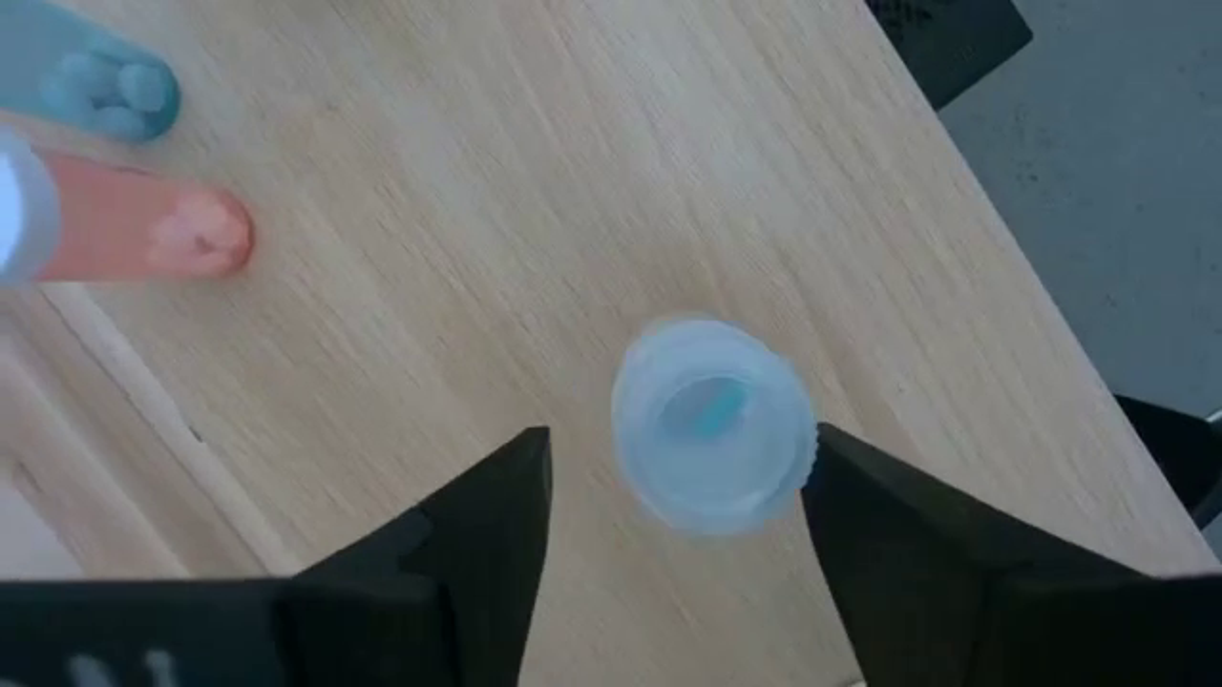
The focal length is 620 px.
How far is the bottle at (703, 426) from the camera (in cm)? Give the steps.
Actual size ≈ 3.0 cm
Edge pixels: (613, 426), (814, 426)
Size in pixels = 814 − 613 = 201 px
Distance = focal length × actual size / size in pixels = 620 × 3.0 / 201 = 9.3 cm
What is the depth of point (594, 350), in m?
0.152
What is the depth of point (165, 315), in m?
0.155
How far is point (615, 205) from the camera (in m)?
0.148
